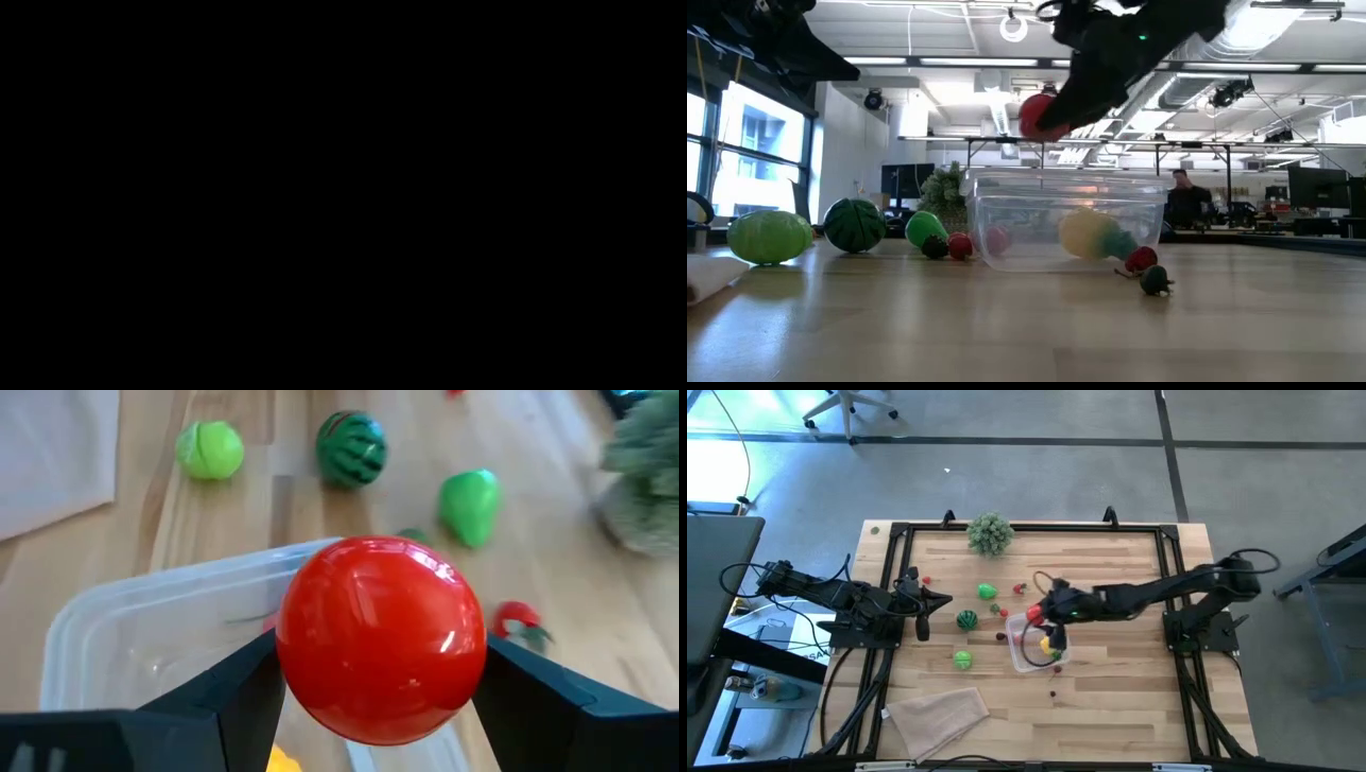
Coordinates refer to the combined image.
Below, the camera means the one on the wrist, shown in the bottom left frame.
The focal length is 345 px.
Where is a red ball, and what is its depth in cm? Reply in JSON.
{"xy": [381, 636], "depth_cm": 7.3}
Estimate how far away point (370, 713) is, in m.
0.075
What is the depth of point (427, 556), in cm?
8.5
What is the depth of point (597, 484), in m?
0.357
